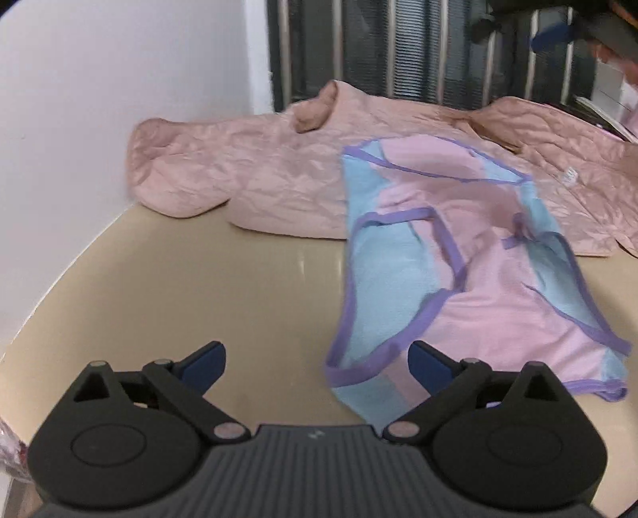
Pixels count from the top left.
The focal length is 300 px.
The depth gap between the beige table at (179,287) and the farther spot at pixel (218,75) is 327 mm.
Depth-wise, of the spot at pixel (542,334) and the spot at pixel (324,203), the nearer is the spot at pixel (542,334).
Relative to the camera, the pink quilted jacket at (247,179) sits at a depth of 351 mm.
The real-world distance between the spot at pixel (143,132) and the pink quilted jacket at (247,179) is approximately 205 mm.
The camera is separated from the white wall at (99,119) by 280 mm.
